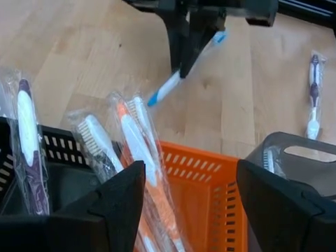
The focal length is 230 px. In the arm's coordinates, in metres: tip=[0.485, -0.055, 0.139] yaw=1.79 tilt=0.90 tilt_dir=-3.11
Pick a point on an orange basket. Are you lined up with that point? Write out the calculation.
Orange basket: at (201, 174)
Going straight down, the gripper lands at: (157, 203)
Offset right in the image: about 0.050 m
Offset up in the image: about 0.038 m
Image right, in the arm's axes = (cos(yaw), sin(yaw)) = (cos(1.79), sin(1.79)) = (-0.217, 0.976)
Image up, in the arm's axes = (-sin(yaw), cos(yaw)) = (-0.976, -0.217)
Move = offset right * image right + offset up * image up = 0.050 * (-0.217, 0.976) + 0.038 * (-0.976, -0.217) = (-0.048, 0.041) m
Target = tip + move = (0.485, -0.055) + (-0.048, 0.041) = (0.437, -0.014) m
Length of the move = sqrt((-0.048)^2 + 0.041^2) = 0.063 m
Lined up (within 0.02 m)? 0.063 >= 0.02, so no
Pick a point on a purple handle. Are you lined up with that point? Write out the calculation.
Purple handle: at (25, 133)
Going straight down, the gripper lands at: (157, 203)
Offset right in the image: about -0.106 m
Offset up in the image: about 0.046 m
Image right, in the arm's axes = (cos(yaw), sin(yaw)) = (cos(1.79), sin(1.79)) = (-0.217, 0.976)
Image up, in the arm's axes = (-sin(yaw), cos(yaw)) = (-0.976, -0.217)
Move = offset right * image right + offset up * image up = -0.106 * (-0.217, 0.976) + 0.046 * (-0.976, -0.217) = (-0.022, -0.113) m
Target = tip + move = (0.485, -0.055) + (-0.022, -0.113) = (0.463, -0.168) m
Length of the move = sqrt((-0.022)^2 + (-0.113)^2) = 0.115 m
Lined up (within 0.02 m)? 0.115 >= 0.02, so no
